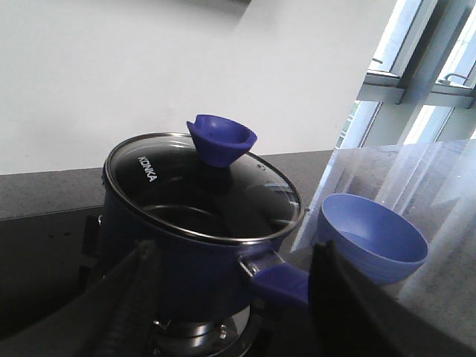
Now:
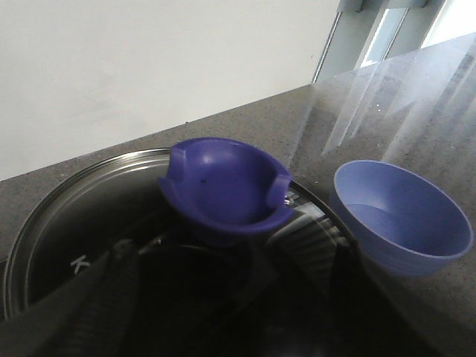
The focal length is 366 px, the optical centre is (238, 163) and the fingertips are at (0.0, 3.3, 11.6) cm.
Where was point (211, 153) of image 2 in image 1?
[217, 123]
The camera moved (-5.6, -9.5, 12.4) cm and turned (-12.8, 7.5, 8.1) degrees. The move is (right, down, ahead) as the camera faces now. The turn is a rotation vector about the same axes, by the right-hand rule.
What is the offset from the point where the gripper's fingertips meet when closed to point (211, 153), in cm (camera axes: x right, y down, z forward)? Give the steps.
In image 1: (217, 123)
Lens distortion: small
Corrected for the turn = (217, 123) rotated by (12.8, -7.5, -8.1) degrees = (154, 43)
Shift in y = 43 - 153 = -110 px
Pixels from centre = 43 - 163 = -120 px
Depth = (focal length × move down - pixels from centre × move ahead) / shift = (366 × (-9.5) - (-120) × 12.4) / (-110) = (-3477 - (-1488)) / (-110) = -1989 / (-110) = 18.1 cm
Right of the camera = (x - centre x) × depth / focal length = (211 - 238) × 18.1 / 366 = -1.3 cm
Down from the camera = (y - centre y) × depth / focal length = (153 - 163) × 18.1 / 366 = -0.5 cm
From the fingertips = (right, down, depth) - fingertips = (-1.3, -0.5, 18.1) - (0.0, 3.3, 11.6) = (-1.3, -3.8, 6.5) cm
Between the fingers? no
